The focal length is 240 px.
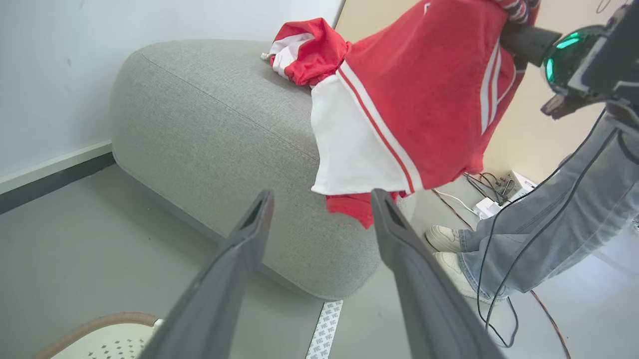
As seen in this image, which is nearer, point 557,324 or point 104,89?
point 104,89

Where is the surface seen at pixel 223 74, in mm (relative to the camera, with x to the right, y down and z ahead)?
(-161, -192, 396)

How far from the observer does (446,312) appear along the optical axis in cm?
6.0

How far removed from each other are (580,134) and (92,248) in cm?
188.0

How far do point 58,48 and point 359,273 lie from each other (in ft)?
2.047

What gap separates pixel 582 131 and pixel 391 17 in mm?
1090

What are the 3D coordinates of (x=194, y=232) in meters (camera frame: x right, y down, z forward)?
(-0.280, 0.095, 0.531)

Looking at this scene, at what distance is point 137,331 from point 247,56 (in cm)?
47.8

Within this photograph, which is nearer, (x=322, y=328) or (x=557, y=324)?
(x=322, y=328)

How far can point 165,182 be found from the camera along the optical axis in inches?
16.73

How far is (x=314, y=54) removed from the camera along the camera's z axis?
0.430m

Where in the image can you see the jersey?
(419, 99)

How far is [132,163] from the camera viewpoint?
435 mm

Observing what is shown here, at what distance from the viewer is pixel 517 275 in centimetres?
60.1

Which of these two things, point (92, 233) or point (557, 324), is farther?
point (557, 324)

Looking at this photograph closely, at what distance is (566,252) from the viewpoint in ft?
1.714

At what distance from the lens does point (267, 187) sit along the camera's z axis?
364mm

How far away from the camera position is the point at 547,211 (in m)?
0.599
